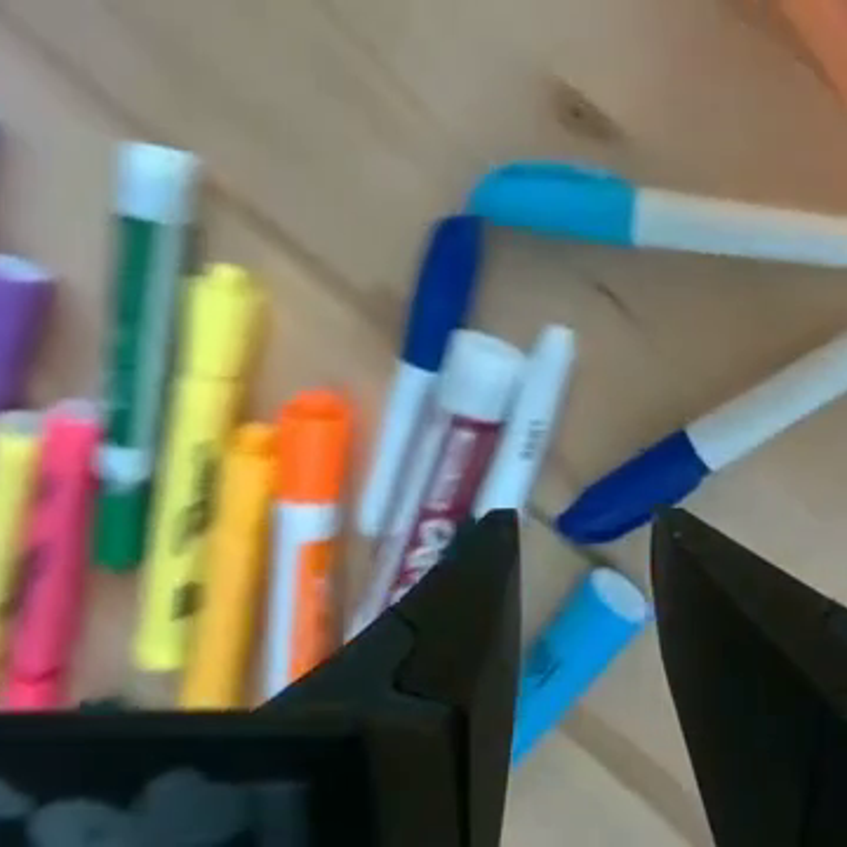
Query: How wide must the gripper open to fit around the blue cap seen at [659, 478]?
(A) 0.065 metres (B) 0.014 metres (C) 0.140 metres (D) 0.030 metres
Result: B
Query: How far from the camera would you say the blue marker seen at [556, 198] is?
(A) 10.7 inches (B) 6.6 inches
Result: B
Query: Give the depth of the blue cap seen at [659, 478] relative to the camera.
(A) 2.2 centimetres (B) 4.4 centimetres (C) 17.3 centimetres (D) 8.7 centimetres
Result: C
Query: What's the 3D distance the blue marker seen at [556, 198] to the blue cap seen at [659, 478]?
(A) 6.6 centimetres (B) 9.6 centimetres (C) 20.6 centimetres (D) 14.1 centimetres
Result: A
